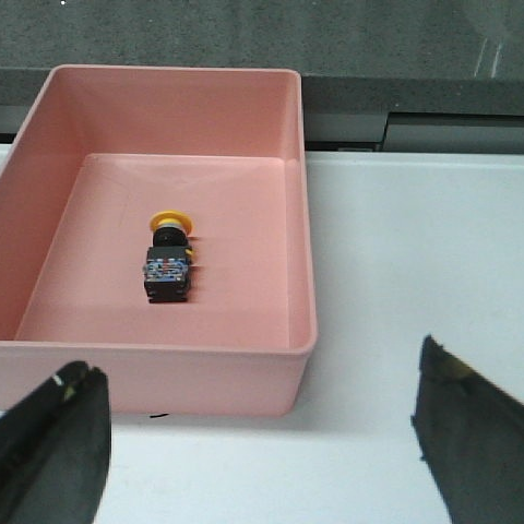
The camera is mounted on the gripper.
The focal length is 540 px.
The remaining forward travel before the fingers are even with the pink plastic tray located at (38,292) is 32 centimeters.
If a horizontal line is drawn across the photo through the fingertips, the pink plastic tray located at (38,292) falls above it.
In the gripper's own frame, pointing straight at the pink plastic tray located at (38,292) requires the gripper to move down.
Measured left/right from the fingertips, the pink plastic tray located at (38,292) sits 18 centimeters to the left.
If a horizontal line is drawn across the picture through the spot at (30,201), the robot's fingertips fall below it.
